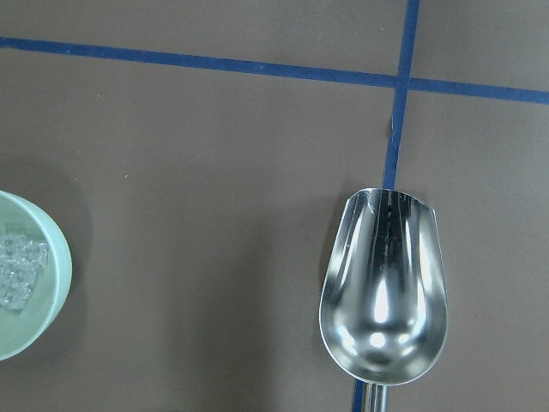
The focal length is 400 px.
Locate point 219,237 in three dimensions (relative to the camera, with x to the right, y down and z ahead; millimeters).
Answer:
(-49, 28, 343)

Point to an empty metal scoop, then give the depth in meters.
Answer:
[383, 293], 0.313 meters

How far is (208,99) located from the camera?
33.9cm

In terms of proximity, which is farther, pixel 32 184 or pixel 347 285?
pixel 32 184

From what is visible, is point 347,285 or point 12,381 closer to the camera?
point 347,285

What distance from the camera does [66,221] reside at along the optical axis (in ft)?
1.149

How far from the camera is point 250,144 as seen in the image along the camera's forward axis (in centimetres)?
33.8

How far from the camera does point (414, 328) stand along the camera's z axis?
0.309 m

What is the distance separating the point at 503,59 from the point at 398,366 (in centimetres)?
26.0

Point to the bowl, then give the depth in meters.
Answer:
(43, 293), 0.339 meters

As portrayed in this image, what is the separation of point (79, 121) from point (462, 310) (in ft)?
1.202

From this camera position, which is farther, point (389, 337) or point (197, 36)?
point (197, 36)

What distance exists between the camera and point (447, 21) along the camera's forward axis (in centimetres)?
32.5

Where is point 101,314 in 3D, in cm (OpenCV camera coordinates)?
(-15.4, 9.7, 35.1)

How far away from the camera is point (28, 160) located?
1.148 feet

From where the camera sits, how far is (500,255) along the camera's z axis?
330mm

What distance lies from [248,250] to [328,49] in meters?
0.183

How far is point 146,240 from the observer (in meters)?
0.347

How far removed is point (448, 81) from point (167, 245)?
274 millimetres
